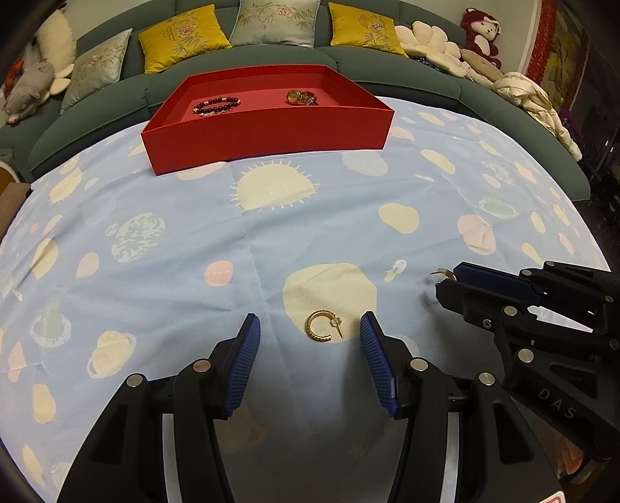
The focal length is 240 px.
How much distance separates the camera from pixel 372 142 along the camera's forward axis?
0.733 feet

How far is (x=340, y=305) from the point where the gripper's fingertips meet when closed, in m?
0.019

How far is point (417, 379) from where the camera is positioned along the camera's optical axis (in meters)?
0.069

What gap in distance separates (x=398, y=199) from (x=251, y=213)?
0.395 feet

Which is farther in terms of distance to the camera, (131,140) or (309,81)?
(309,81)

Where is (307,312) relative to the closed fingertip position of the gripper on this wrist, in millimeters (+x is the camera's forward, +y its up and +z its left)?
(-1, 6, 2)

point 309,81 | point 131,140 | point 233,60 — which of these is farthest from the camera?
point 233,60

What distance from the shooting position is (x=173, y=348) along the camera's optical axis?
0.362 feet

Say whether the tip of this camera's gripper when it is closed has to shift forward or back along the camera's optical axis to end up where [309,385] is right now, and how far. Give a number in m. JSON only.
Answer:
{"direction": "back", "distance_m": 0.023}

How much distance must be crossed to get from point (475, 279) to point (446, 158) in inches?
8.05

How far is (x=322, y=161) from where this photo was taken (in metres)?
0.210

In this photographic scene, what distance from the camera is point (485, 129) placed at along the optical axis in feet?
1.230

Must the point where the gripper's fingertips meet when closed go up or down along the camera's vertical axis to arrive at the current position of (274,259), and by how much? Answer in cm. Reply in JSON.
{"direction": "up", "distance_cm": 3.5}

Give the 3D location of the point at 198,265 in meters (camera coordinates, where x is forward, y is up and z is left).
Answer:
(0.141, -0.003, 0.071)

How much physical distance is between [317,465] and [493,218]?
0.257m

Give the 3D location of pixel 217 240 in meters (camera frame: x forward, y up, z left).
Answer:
(0.152, 0.014, 0.063)

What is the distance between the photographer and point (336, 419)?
98mm

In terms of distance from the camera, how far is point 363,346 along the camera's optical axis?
0.115 meters

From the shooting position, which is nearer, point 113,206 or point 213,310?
point 213,310

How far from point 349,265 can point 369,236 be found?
3.0 centimetres

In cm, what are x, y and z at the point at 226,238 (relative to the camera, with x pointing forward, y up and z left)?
(15.4, 1.5, 5.7)

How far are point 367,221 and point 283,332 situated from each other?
0.100 meters

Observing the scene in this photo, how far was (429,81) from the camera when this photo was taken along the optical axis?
0.767 metres

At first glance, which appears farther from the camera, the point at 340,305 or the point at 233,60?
the point at 233,60

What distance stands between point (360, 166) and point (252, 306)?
159mm

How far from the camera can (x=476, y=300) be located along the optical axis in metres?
0.099

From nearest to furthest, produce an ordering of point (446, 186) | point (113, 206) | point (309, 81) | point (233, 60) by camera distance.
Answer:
point (113, 206), point (446, 186), point (309, 81), point (233, 60)
